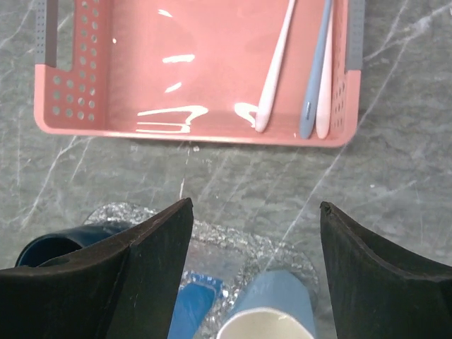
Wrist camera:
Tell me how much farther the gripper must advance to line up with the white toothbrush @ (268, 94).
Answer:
7.7 in.
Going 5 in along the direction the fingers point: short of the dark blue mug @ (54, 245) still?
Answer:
No.
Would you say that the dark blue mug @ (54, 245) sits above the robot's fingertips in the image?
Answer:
No.
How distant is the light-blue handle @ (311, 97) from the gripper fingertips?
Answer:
8.2 in.
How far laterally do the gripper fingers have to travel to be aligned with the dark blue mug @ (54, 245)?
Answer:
Left: 8.4 in.
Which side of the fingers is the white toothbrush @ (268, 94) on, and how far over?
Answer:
Right: 0.3 in.
